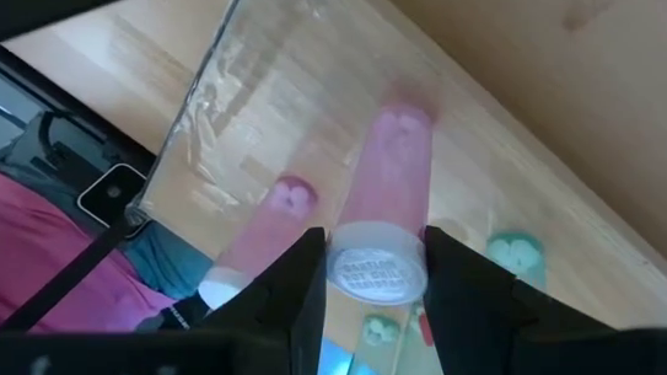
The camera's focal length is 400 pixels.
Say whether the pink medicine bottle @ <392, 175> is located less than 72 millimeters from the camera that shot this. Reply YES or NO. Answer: NO
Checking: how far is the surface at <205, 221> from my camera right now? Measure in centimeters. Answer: Approx. 24.4 centimeters
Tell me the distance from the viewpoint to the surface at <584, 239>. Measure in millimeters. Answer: Approx. 151 millimeters
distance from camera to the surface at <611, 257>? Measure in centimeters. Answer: Approx. 15.2 centimeters
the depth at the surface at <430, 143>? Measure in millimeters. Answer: Approx. 139 millimeters
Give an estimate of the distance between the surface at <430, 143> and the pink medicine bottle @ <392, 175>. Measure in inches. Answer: Approx. 1.0 inches
